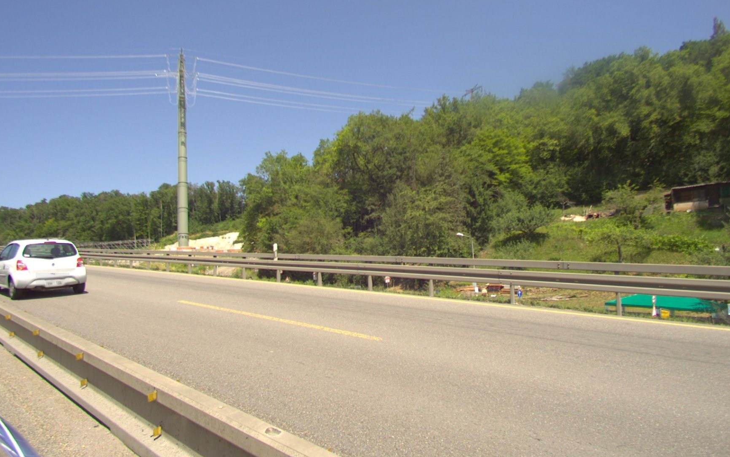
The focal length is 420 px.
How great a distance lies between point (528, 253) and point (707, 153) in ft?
90.4

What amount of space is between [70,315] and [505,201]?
57609mm

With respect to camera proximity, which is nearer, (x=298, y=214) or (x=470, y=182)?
(x=470, y=182)

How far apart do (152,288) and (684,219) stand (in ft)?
171

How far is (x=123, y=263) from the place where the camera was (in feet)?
78.8

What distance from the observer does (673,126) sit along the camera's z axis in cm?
5859

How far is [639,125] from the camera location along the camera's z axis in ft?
181

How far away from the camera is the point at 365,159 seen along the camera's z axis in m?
65.2

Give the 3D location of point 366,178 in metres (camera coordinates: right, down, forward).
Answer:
(0.14, -8.06, 70.12)

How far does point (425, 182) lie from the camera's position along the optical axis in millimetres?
62252

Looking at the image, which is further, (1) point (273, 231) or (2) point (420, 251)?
(1) point (273, 231)

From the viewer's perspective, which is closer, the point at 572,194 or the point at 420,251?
the point at 420,251

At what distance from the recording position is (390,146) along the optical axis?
2469 inches

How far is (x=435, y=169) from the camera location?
58.2 meters

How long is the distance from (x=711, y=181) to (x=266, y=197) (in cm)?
6235

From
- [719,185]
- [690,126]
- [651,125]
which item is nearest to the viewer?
[719,185]

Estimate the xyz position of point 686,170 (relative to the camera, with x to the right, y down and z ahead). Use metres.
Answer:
(39.97, -6.99, 54.51)

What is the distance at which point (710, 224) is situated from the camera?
144ft

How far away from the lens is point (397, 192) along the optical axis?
177 ft

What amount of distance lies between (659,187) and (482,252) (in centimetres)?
1976

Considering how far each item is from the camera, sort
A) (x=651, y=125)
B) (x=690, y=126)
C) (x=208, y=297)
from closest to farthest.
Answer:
1. (x=208, y=297)
2. (x=651, y=125)
3. (x=690, y=126)

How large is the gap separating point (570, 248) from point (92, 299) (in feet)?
161

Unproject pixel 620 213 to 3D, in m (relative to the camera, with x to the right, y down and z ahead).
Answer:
(28.65, -1.70, 48.74)
